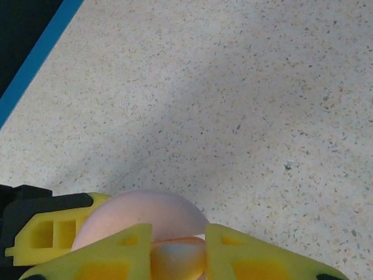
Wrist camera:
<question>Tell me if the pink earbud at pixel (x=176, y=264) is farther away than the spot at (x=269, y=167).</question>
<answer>nope</answer>
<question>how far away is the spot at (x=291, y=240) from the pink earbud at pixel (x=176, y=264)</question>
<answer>That's roughly 211 millimetres.</answer>
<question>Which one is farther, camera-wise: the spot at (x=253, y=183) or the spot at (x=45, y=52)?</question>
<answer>My answer is the spot at (x=45, y=52).</answer>
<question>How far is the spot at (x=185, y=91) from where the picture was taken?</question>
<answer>The spot at (x=185, y=91) sits about 379 millimetres away.</answer>
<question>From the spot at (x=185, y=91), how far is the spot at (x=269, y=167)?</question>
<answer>approx 137 millimetres</answer>
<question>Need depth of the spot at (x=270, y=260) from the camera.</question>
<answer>That's 72 millimetres.</answer>
